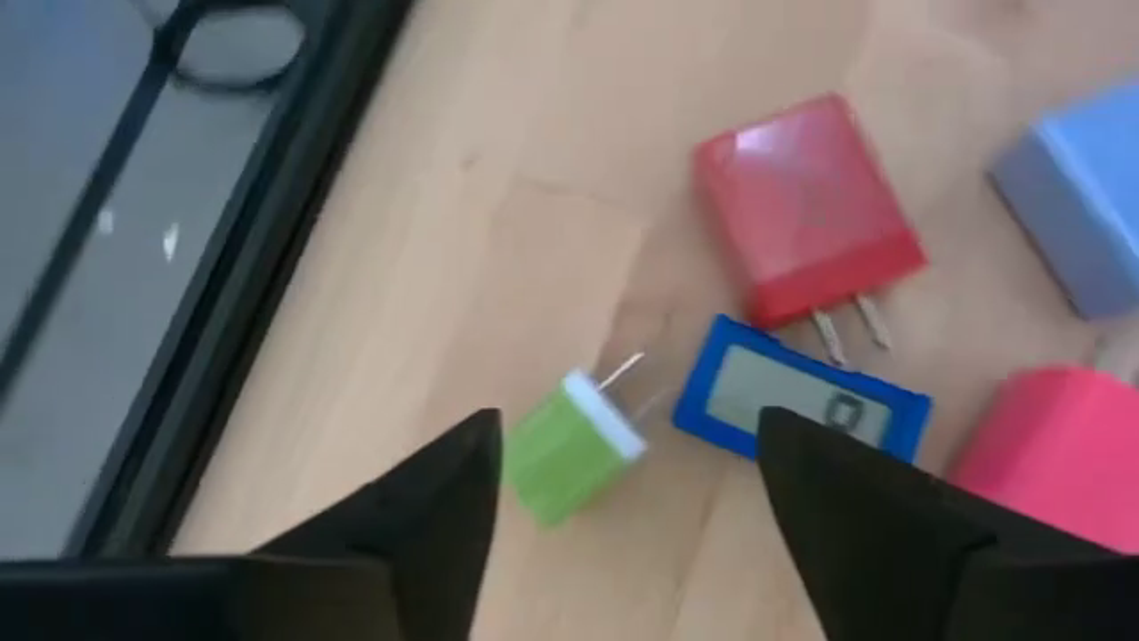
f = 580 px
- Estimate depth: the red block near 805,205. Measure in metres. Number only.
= 0.150
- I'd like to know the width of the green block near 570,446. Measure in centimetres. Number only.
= 3.3
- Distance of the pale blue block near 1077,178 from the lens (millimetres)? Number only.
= 148
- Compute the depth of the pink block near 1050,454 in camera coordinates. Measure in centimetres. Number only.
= 12.9
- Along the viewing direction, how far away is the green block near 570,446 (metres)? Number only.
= 0.145
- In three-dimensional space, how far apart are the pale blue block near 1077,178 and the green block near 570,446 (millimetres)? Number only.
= 148
